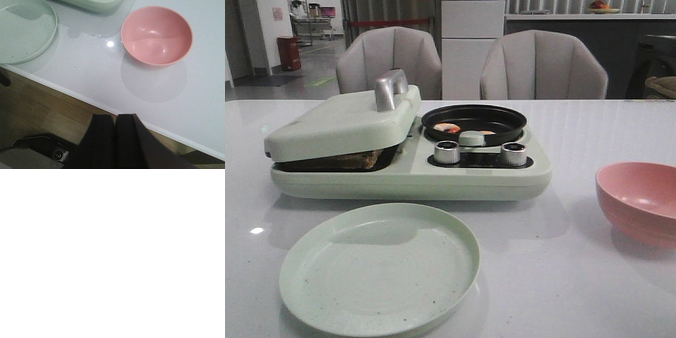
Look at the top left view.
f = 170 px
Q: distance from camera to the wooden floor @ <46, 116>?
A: 45.2in
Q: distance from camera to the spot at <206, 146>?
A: 12.1in
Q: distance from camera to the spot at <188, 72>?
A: 14.2in
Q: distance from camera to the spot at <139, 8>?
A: 13.8in
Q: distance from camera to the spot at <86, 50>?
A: 15.1in
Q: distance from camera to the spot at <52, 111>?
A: 45.6in
